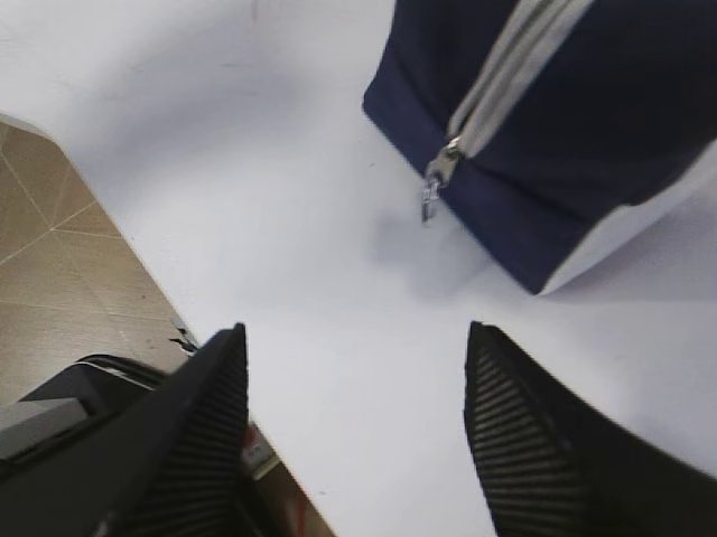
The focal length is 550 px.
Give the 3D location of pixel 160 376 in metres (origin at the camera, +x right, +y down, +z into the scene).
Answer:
(-0.371, 0.238, 1.024)

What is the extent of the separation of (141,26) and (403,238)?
0.192 m

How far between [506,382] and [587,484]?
30 millimetres

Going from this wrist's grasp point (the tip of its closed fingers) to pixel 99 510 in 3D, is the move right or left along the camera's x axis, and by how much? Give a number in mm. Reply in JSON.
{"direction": "left", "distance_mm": 27}

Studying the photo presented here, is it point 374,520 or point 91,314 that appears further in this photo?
point 91,314

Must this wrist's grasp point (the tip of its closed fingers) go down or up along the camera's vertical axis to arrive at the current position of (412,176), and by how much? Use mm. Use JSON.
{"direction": "up", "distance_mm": 63}

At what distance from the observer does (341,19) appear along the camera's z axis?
0.312 meters

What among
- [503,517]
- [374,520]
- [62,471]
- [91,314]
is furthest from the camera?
[91,314]

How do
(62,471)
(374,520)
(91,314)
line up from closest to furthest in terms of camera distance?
(62,471), (374,520), (91,314)

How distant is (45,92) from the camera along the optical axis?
0.303 metres

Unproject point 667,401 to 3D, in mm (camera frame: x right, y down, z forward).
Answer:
(141, 71, 255)

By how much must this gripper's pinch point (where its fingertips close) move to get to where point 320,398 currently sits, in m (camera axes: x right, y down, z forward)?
(-0.018, 0.045, 0.136)

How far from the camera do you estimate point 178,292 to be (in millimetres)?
273

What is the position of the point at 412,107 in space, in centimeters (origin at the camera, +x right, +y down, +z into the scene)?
(2.1, -5.6, 22.1)

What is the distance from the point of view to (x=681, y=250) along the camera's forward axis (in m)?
0.277

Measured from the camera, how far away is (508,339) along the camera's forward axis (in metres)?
0.109

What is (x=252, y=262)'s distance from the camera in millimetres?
276

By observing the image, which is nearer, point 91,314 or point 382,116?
point 382,116

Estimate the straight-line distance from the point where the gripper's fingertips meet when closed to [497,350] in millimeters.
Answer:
33

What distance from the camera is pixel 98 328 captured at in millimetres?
1072

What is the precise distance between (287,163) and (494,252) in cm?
11.6

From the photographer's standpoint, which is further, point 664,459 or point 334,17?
point 334,17

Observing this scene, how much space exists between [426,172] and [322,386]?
111 mm

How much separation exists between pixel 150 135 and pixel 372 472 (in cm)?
20.5

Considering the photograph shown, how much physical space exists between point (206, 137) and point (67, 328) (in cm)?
94.5

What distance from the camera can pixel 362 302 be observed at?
27.0 centimetres

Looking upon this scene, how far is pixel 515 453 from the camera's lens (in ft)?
0.300
